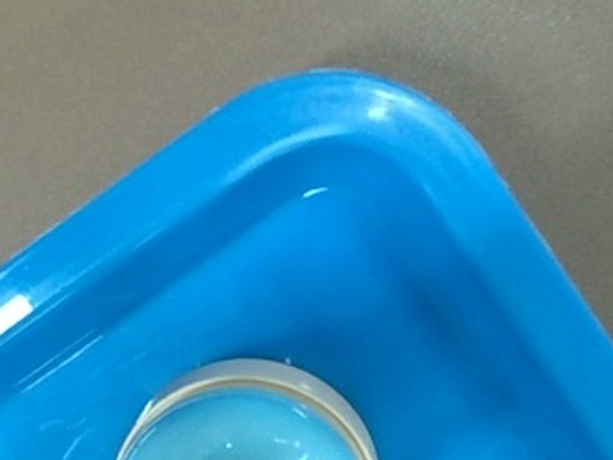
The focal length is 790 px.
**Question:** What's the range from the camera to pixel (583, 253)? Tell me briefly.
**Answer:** Around 188 mm.

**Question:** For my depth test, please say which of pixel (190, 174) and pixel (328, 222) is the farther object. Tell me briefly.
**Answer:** Pixel (328, 222), I'd say.

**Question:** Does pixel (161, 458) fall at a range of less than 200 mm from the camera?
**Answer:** Yes.

